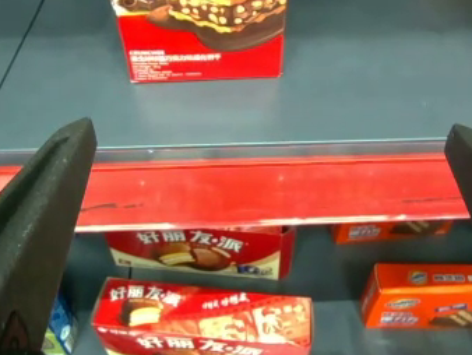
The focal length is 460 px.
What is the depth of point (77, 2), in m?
0.339
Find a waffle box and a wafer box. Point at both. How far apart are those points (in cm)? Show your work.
Waffle box: at (208, 330), depth ≈ 46.6 cm
Wafer box: at (429, 296), depth ≈ 52.4 cm
Offset across the image ≈ 25.1 cm
Depth offset = 52.4 − 46.6 = 5.8 cm
Total distance = √(offset across the image² + depth offset²) = √(25.1² + 5.8²) = 25.8 cm
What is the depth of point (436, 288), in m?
0.519
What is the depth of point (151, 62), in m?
0.260
